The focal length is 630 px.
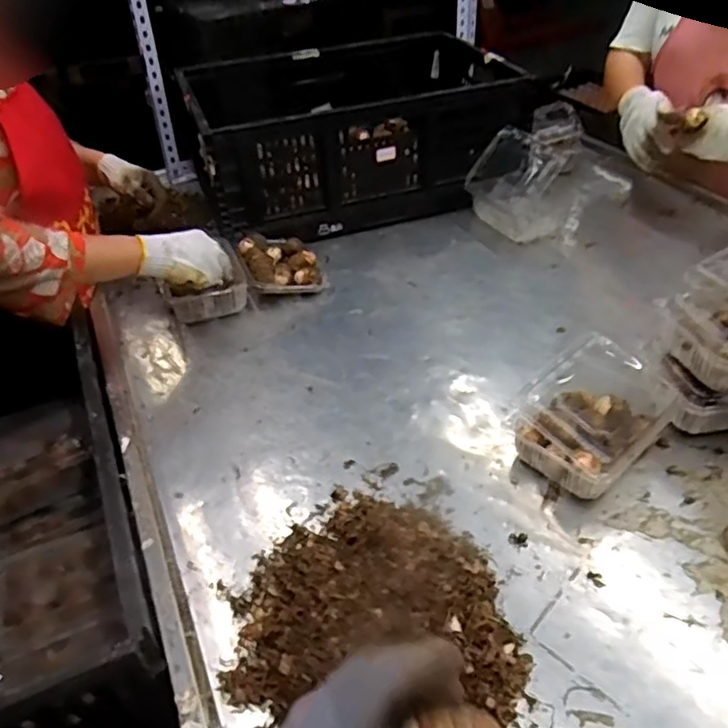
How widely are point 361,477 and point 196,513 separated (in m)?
0.185

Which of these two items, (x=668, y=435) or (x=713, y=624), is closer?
(x=713, y=624)

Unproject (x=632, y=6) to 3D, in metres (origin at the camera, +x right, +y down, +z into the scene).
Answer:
(0.508, -0.677, 1.191)

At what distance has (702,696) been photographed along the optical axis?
51.4cm

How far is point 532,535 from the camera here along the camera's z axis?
0.640 meters

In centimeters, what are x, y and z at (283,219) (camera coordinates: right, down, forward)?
(-13.7, -24.7, 107.8)

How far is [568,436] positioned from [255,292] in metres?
0.519

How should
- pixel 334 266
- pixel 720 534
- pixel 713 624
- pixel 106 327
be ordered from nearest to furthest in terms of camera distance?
pixel 713 624, pixel 720 534, pixel 106 327, pixel 334 266

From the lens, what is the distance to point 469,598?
0.564 metres

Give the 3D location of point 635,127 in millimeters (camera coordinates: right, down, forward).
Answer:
(471, -409, 1092)

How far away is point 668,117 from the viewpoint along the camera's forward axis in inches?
42.40

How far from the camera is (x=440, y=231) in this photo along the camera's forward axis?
112.7cm

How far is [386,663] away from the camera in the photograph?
30.0 centimetres

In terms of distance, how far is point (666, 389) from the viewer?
71.0 centimetres

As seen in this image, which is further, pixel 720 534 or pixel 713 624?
pixel 720 534

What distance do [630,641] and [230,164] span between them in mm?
829

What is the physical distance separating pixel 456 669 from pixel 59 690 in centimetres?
34.8

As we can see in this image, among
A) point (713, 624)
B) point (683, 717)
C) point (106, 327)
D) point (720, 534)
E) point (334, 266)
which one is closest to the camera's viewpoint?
point (683, 717)

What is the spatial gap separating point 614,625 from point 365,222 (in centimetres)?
78.3

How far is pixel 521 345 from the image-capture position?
890mm

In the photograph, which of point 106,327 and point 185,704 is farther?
point 106,327

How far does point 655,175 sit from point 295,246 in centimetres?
72.7

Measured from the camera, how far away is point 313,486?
71.5 cm
